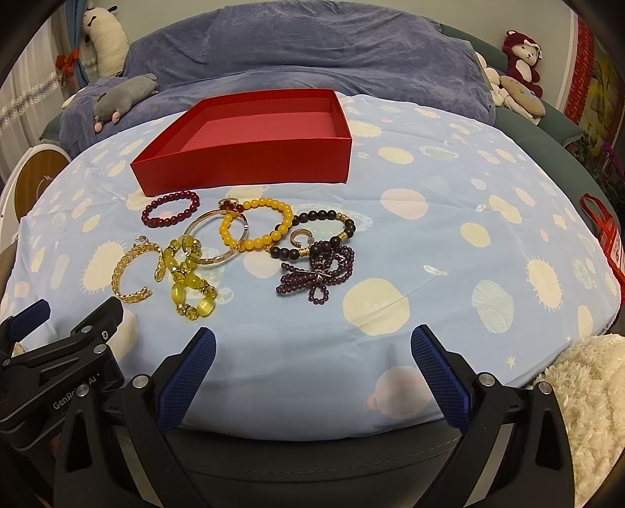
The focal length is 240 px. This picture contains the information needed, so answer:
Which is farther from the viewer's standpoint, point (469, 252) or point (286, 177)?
point (286, 177)

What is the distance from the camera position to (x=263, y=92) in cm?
33.9

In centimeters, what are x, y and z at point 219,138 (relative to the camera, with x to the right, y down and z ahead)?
(-14.3, -18.9, 31.4)

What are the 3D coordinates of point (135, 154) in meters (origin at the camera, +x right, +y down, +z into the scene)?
(-0.323, -0.196, 0.317)

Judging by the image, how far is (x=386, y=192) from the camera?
22.8cm

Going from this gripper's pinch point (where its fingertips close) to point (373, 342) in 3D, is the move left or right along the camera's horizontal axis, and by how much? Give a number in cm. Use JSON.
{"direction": "right", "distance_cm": 3.6}

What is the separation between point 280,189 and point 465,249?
0.184 meters

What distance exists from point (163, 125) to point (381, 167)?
18.98 inches

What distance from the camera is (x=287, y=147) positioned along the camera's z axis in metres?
0.200

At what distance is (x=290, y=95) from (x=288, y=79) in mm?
615

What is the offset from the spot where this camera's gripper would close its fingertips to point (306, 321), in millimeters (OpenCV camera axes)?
(-6, 0, 21)

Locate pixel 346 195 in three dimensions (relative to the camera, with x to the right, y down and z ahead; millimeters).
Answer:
(31, -64, 223)

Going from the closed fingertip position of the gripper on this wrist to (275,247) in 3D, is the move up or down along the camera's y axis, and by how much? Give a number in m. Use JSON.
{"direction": "up", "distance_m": 0.048}

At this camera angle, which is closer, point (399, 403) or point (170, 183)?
point (399, 403)

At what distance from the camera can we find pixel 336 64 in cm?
92.8

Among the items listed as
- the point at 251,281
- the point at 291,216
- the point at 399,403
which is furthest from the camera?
the point at 291,216

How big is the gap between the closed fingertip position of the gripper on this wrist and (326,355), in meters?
0.021

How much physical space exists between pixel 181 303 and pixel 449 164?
0.350m

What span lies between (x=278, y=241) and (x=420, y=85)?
110.3 cm

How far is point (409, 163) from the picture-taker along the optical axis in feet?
0.881

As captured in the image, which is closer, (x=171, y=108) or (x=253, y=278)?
(x=253, y=278)

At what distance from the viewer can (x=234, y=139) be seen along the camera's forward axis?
308 millimetres

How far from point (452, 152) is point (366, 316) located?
312mm

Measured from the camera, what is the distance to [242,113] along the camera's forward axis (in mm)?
366

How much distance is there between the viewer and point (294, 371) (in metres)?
0.131

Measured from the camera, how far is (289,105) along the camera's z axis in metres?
0.360

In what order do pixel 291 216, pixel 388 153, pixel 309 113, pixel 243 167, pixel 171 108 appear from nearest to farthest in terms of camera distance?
pixel 291 216
pixel 243 167
pixel 388 153
pixel 309 113
pixel 171 108
